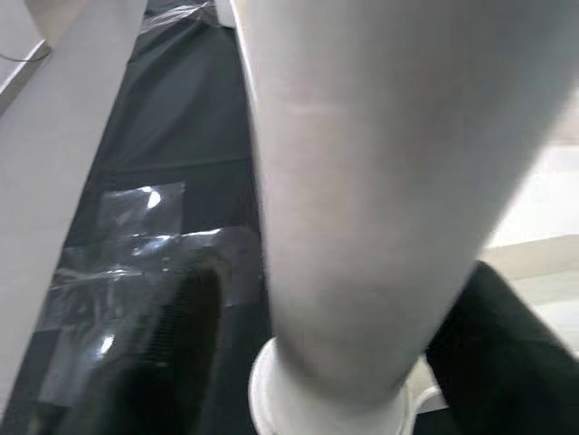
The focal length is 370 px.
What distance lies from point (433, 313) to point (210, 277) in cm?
4.6

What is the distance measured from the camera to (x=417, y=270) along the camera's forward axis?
5.6cm

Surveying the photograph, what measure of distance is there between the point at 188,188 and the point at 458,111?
0.240 m

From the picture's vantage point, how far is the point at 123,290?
21.6cm

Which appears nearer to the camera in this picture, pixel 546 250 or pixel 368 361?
pixel 368 361

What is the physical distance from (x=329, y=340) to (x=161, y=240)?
0.644 feet

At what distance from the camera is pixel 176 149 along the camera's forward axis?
0.297 metres

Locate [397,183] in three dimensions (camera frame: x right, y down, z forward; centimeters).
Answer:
(1.4, -0.4, 4.8)

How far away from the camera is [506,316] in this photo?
0.210 ft

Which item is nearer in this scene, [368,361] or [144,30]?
[368,361]

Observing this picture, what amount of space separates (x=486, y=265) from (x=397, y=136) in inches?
1.76

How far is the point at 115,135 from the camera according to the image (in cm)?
32.8

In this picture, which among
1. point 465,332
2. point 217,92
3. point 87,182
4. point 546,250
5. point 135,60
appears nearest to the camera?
point 465,332

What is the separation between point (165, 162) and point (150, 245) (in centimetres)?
8.2

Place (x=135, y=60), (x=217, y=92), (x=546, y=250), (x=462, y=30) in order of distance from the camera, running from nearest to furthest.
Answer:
(x=462, y=30) < (x=546, y=250) < (x=217, y=92) < (x=135, y=60)

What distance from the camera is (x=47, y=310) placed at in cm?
21.7

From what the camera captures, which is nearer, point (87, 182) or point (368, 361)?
point (368, 361)

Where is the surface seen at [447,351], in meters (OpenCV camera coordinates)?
(0.028, 0.025, 0.067)

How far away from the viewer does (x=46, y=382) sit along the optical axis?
0.187 metres

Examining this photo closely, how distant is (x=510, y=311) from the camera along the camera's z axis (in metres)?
0.065

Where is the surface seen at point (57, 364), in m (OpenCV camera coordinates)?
(-0.124, 0.079, 0.193)

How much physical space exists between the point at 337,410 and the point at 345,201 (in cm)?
5.2

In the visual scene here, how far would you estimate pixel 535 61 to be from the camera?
4.0 cm
